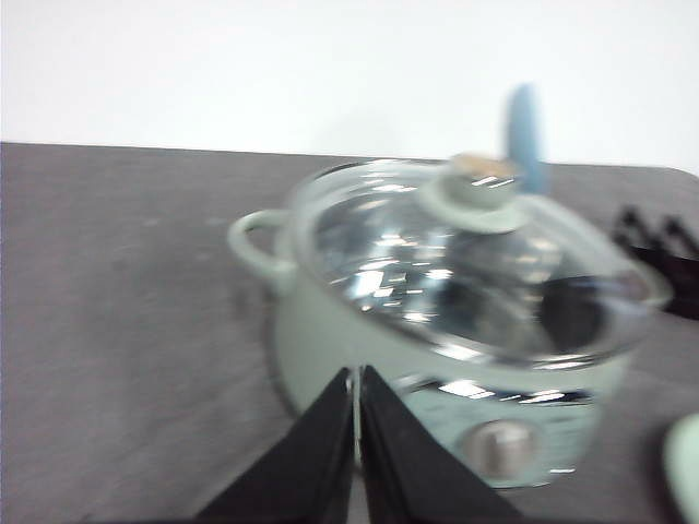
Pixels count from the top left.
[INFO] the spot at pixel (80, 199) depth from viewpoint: 56.8 cm.
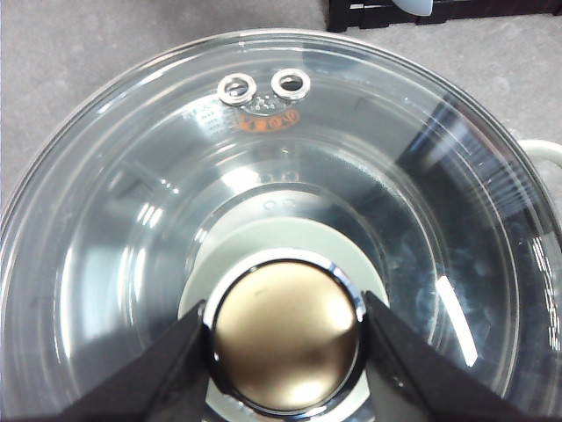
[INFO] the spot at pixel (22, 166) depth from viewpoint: 31.7 cm.
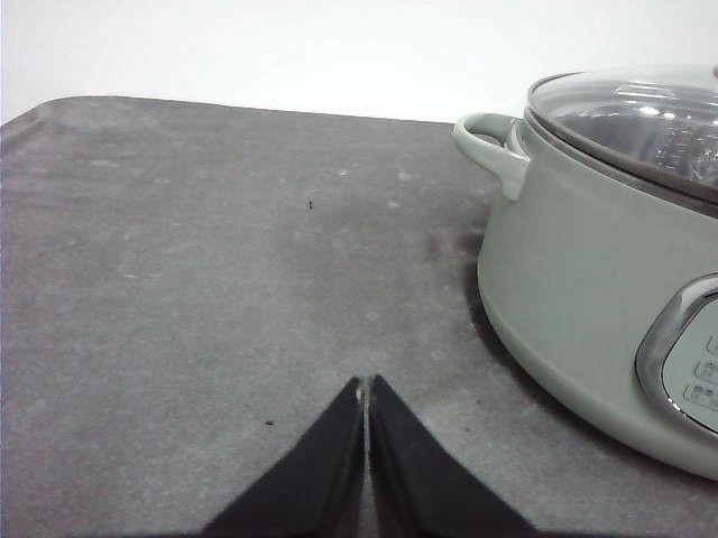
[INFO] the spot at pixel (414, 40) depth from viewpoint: 68.0 cm.
